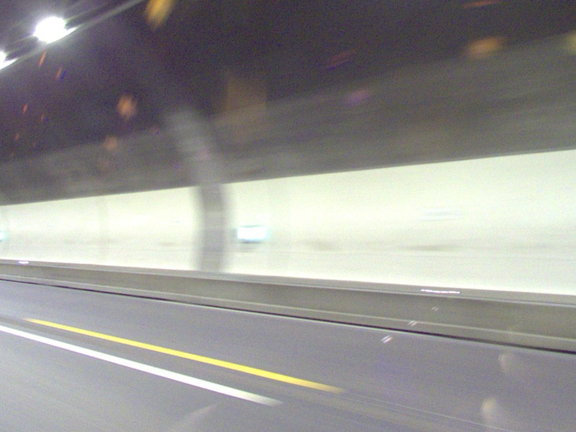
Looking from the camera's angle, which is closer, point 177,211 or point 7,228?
point 177,211

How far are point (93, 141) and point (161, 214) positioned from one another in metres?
4.37

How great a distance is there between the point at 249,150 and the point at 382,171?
4.56 m

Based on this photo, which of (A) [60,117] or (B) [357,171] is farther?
(A) [60,117]

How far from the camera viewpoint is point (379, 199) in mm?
13856

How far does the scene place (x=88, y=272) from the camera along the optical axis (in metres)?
12.6

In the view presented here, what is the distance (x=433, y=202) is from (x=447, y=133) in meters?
1.67

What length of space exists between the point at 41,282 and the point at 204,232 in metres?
7.62

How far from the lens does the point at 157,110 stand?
56.9 ft

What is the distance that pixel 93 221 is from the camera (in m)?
22.6

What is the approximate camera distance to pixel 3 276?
11977 millimetres

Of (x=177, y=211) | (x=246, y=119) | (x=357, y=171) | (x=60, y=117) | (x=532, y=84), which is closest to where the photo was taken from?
(x=532, y=84)

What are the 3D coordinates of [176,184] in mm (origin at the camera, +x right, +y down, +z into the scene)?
(-4192, -1154, 18873)

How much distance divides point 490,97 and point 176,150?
10689mm

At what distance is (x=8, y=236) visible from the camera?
27828mm

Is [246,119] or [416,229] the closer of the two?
[416,229]

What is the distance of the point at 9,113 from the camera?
22081mm

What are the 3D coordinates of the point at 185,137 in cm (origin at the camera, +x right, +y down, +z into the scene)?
(-354, -265, 1754)

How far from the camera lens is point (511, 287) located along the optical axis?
6.68 metres

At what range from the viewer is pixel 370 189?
14.0 metres

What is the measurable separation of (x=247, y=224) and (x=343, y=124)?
4.78 meters

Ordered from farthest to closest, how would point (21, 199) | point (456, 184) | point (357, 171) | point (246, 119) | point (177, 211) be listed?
point (21, 199), point (177, 211), point (246, 119), point (357, 171), point (456, 184)

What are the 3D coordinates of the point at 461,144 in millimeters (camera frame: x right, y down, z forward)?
(4070, -1640, 12356)
